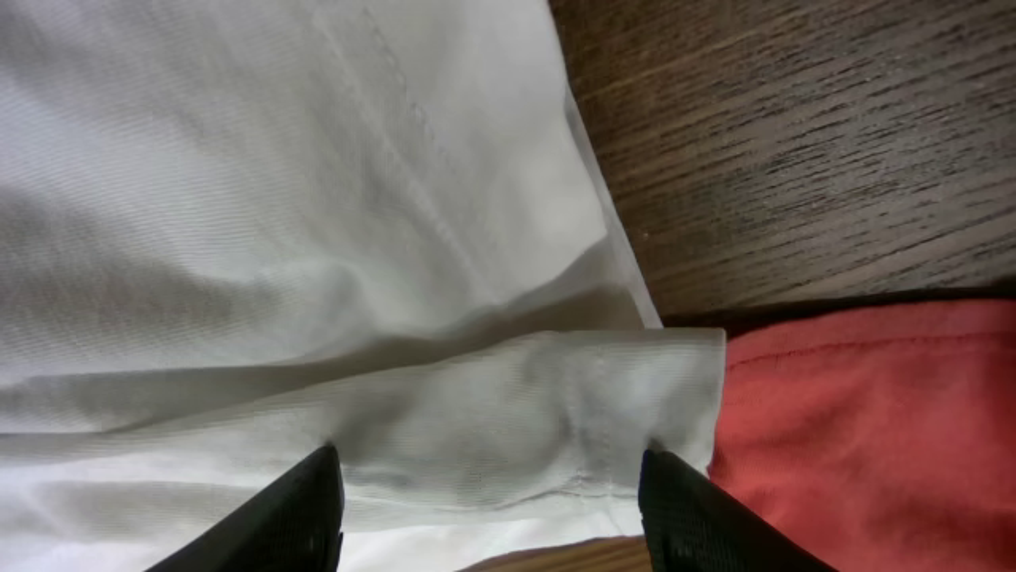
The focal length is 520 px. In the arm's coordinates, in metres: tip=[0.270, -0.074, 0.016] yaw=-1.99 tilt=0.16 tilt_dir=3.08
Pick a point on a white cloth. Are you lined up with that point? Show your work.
White cloth: pixel (308, 212)
Going straight down, the gripper lands at: (500, 446)
Error right in the image ≈ -0.030 m
Error up in the image ≈ 0.046 m
Image right, in the arm's axes = (cos(yaw), sin(yaw)) = (cos(-1.99), sin(-1.99)) = (-0.407, -0.913)
Image up, in the arm's axes = (-sin(yaw), cos(yaw)) = (0.913, -0.407)
Move = error right * image right + error up * image up = -0.030 * (-0.407, -0.913) + 0.046 * (0.913, -0.407) = (0.054, 0.009) m
Target = tip + move = (0.270, -0.074) + (0.054, 0.009) = (0.324, -0.065) m
Length of the move = sqrt(0.054^2 + 0.009^2) = 0.055 m
Lined up (within 0.02 m)? 0.055 >= 0.02, so no
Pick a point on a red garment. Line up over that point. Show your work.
Red garment: pixel (865, 429)
Going straight down, the gripper lands at: (500, 446)
Error right in the image ≈ 0.093 m
Error up in the image ≈ -0.019 m, ignoring height (the point only appears above the landing spot because of the viewpoint)
Image right, in the arm's axes = (cos(yaw), sin(yaw)) = (cos(-1.99), sin(-1.99)) = (-0.407, -0.913)
Image up, in the arm's axes = (-sin(yaw), cos(yaw)) = (0.913, -0.407)
Move = error right * image right + error up * image up = 0.093 * (-0.407, -0.913) + (-0.019) * (0.913, -0.407) = (-0.055, -0.077) m
Target = tip + move = (0.270, -0.074) + (-0.055, -0.077) = (0.215, -0.151) m
Length of the move = sqrt((-0.055)^2 + (-0.077)^2) = 0.095 m
Lined up to begin with (within 0.02 m)? 0.095 >= 0.02, so no
